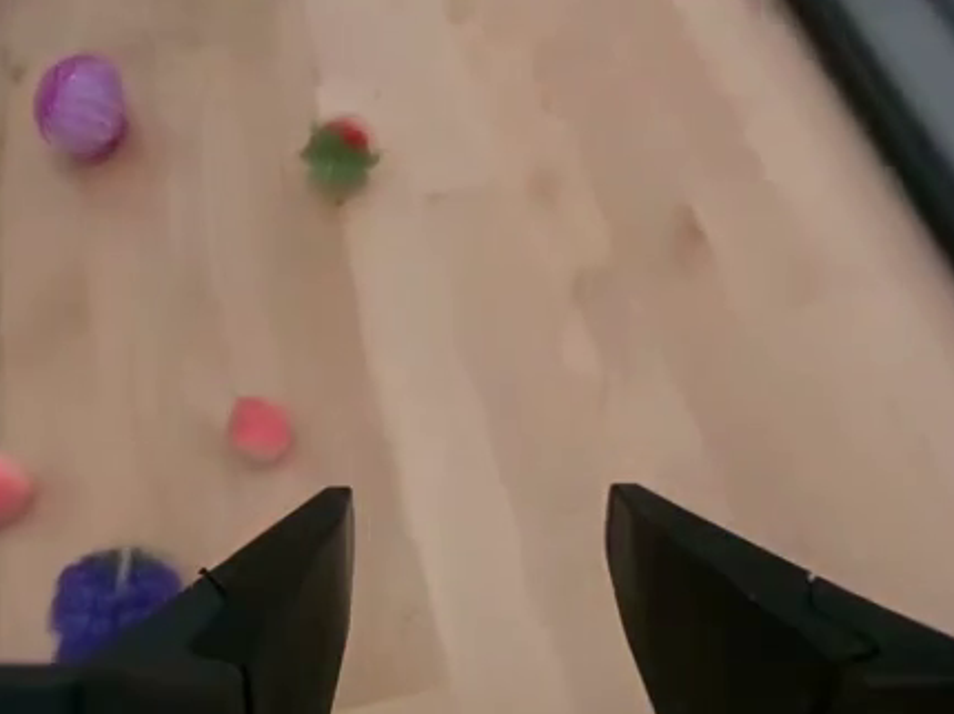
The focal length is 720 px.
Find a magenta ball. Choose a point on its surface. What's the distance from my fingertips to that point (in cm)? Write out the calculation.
Where the fingertips would meet: pixel (480, 514), depth ≈ 10.9 cm
Magenta ball: pixel (83, 123), depth ≈ 39.4 cm
Ahead = object depth − fingertip depth = 39.4 − 10.9 = 28.5 cm
Right of the fingertips ≈ -19.1 cm
Down from the fingertips ≈ -16.7 cm
Total distance = √(ahead² + right² + down²) = √(28.5² + (-19.1)² + (-16.7)²) = 38.2 cm
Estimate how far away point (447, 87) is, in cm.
43.4
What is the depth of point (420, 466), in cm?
33.6
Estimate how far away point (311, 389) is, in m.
0.354
